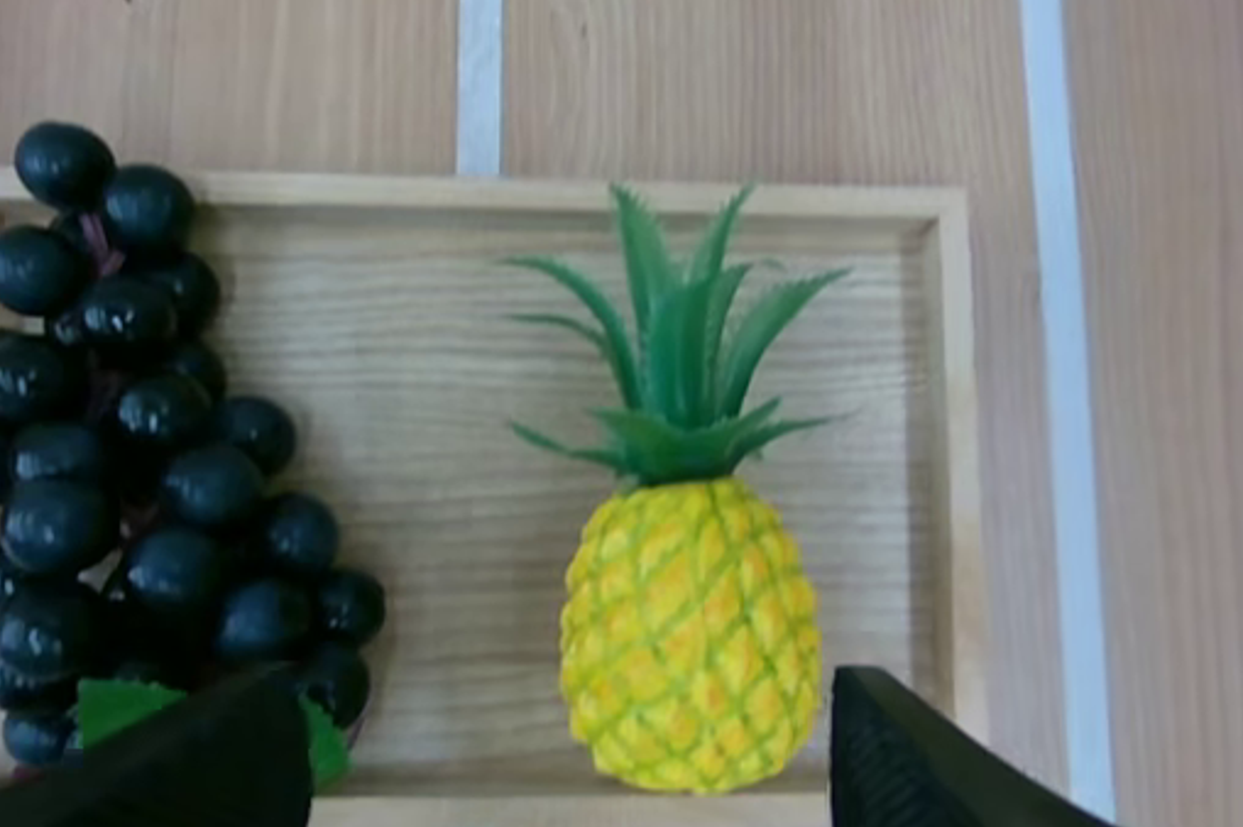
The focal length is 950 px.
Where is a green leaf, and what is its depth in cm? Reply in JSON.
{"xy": [781, 302], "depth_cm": 20.3}
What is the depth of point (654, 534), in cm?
19.3
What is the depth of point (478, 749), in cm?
24.0
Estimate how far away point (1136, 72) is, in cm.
27.6
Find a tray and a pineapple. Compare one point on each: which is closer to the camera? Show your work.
Tray: pixel (368, 289), depth ≈ 25.1 cm
Pineapple: pixel (688, 617), depth ≈ 18.7 cm
Compare the depths: 18.7 < 25.1
Closer to the camera: pineapple
